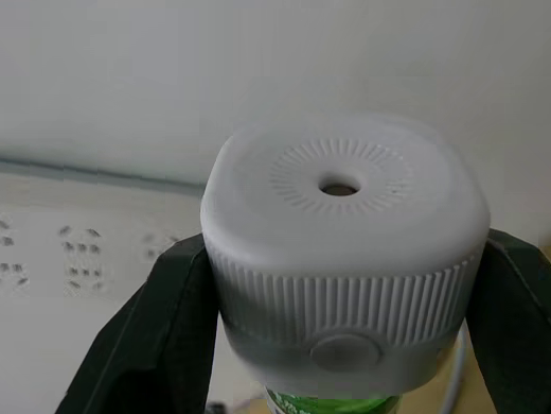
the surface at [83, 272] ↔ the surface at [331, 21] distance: 7.9in
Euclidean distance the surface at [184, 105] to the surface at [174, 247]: 5.4in
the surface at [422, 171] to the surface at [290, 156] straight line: 1.1in
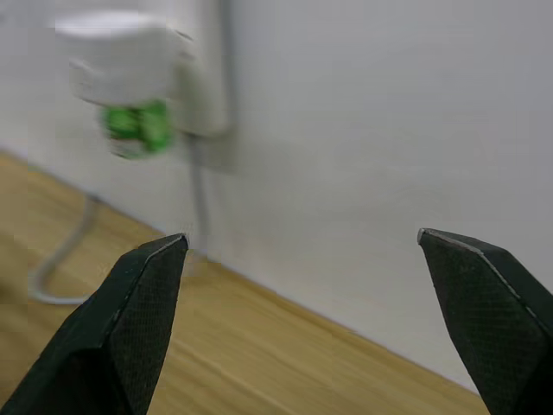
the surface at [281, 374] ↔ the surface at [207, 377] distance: 2.7in
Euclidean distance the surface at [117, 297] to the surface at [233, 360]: 11.2in
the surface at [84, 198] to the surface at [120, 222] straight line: 3.3in
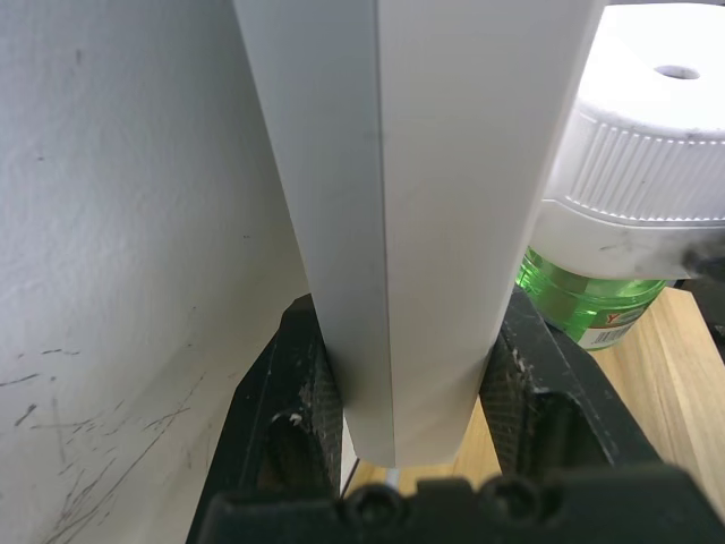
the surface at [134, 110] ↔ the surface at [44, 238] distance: 1.0in
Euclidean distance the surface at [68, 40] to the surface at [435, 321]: 2.6in
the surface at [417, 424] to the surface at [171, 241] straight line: 2.4in
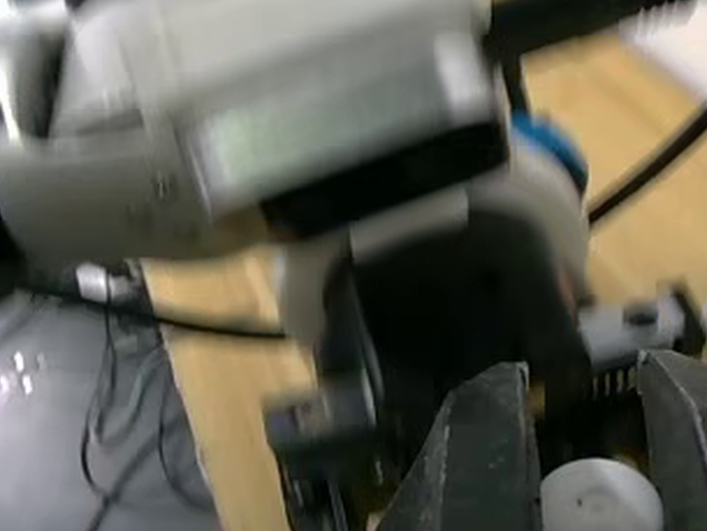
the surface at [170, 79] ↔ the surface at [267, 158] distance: 0.6in
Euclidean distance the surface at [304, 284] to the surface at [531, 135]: 2.2in
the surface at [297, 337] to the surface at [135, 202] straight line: 2.0in
